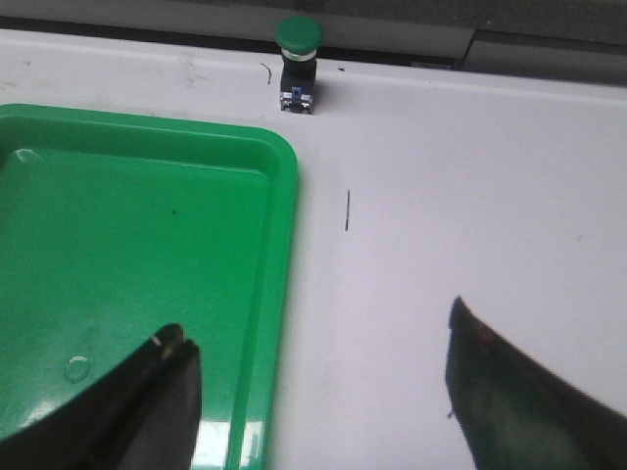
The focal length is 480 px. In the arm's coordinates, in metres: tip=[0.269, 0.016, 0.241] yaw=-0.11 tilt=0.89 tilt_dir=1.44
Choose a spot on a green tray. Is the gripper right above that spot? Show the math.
Green tray: at (142, 224)
Going straight down, the gripper lands at: (315, 453)
Error right in the picture ≈ -0.132 m
Error up in the picture ≈ 0.160 m
Picture right, in the arm's axes = (cos(yaw), sin(yaw)) = (cos(-0.11), sin(-0.11)) = (0.994, -0.110)
Picture up, in the arm's axes = (-sin(yaw), cos(yaw)) = (0.110, 0.994)
Move = error right × picture right + error up × picture up = -0.132 × (0.994, -0.110) + 0.160 × (0.110, 0.994) = (-0.114, 0.174) m
Goal = tip + move = (0.269, 0.016) + (-0.114, 0.174) = (0.155, 0.190) m
Length of the move = √((-0.114)² + 0.174²) = 0.208 m
Lined up (within 0.02 m)? 0.208 ≥ 0.02, so no
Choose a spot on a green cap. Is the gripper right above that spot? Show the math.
Green cap: at (299, 33)
Going straight down, the gripper lands at: (315, 453)
Error right in the picture ≈ -0.010 m
Error up in the picture ≈ 0.290 m
Picture right, in the arm's axes = (cos(yaw), sin(yaw)) = (cos(-0.11), sin(-0.11)) = (0.994, -0.110)
Picture up, in the arm's axes = (-sin(yaw), cos(yaw)) = (0.110, 0.994)
Move = error right × picture right + error up × picture up = -0.010 × (0.994, -0.110) + 0.290 × (0.110, 0.994) = (0.022, 0.289) m
Goal = tip + move = (0.269, 0.016) + (0.022, 0.289) = (0.291, 0.305) m
Length of the move = √(0.022² + 0.289²) = 0.290 m
Lined up (within 0.02 m)? 0.290 ≥ 0.02, so no
